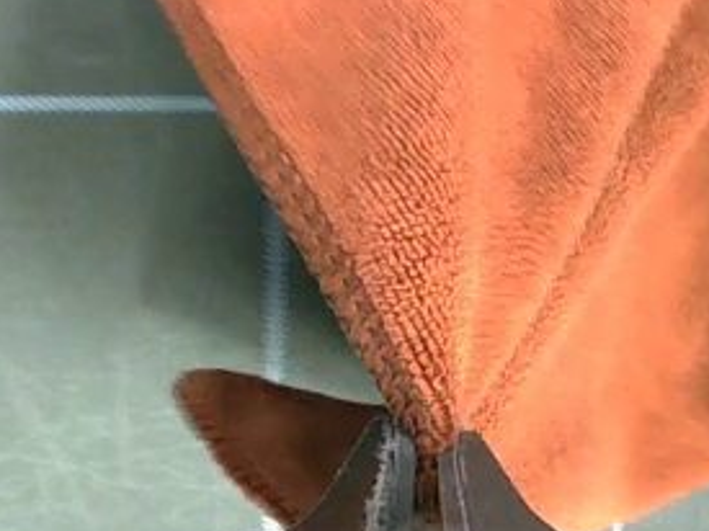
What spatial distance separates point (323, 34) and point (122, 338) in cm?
8.0

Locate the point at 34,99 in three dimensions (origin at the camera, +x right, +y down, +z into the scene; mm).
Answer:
(-62, -32, 207)

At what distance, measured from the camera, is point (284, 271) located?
0.236 m

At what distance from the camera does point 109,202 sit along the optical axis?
21.8cm

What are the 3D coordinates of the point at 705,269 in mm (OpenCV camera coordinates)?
(91, 1, 256)

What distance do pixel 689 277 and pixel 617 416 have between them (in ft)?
0.137

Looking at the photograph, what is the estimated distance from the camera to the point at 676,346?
0.253 metres

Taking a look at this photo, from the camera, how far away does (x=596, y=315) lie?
240 millimetres

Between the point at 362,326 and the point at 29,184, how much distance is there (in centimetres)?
8.2

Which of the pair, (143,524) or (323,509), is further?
(143,524)

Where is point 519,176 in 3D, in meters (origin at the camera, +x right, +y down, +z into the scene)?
(0.035, -0.019, 0.215)

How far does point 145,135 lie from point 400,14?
2.31 inches

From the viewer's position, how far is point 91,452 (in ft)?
0.758

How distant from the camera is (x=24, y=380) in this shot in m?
0.221

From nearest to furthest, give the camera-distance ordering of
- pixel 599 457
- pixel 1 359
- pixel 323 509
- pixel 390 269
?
pixel 323 509 < pixel 390 269 < pixel 1 359 < pixel 599 457

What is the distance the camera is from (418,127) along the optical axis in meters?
0.198

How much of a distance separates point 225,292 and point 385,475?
12.1 centimetres

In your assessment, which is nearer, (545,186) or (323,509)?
(323,509)

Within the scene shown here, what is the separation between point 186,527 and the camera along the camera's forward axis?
9.64 inches

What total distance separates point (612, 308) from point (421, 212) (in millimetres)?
77

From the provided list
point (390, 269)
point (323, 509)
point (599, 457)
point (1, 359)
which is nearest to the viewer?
point (323, 509)

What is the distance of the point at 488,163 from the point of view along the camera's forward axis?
210 millimetres
